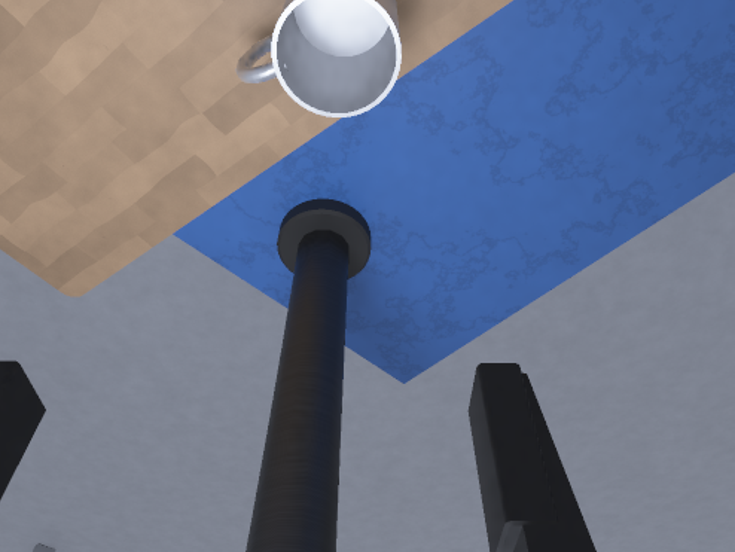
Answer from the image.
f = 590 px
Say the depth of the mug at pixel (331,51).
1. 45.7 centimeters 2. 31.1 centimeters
1
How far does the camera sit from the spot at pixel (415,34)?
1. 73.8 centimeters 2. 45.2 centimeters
2
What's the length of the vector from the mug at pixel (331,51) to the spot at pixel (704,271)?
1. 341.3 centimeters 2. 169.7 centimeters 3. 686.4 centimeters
2
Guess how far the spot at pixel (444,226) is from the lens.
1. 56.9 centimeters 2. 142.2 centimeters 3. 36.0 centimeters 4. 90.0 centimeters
1
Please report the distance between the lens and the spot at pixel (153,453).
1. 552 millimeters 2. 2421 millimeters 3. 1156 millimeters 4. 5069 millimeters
2
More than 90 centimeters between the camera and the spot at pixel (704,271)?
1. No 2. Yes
2
